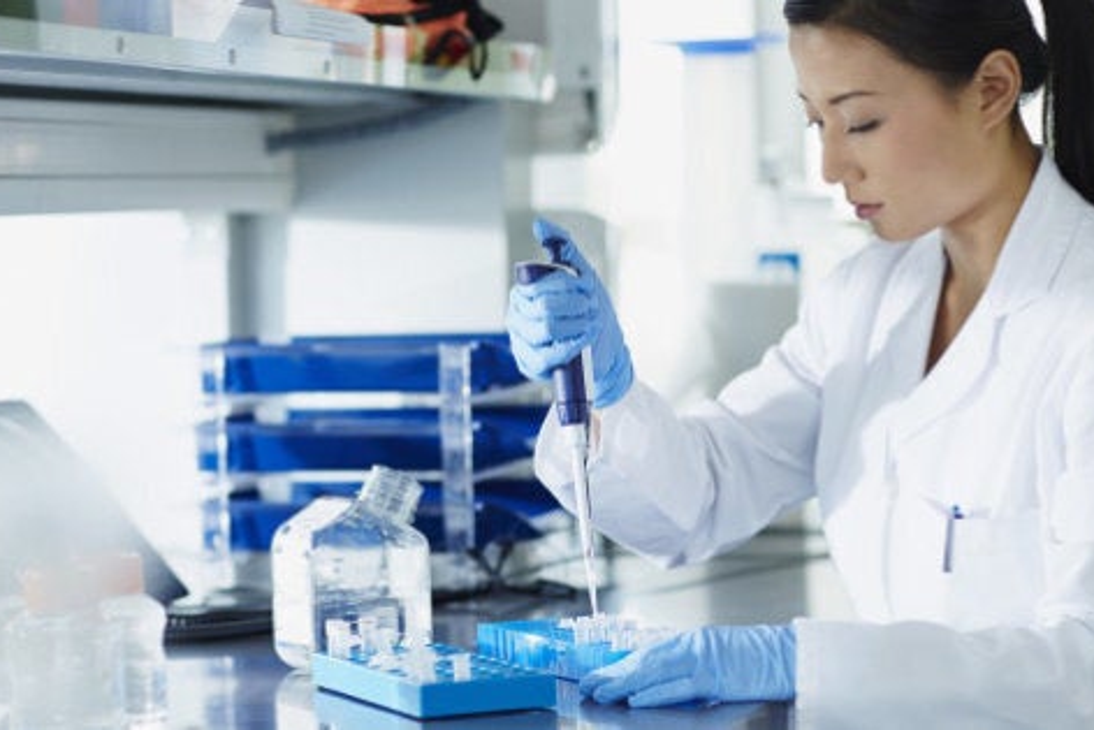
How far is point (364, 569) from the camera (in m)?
2.11
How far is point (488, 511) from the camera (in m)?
2.51
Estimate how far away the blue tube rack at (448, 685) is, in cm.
173.9
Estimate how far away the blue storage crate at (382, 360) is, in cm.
252.7
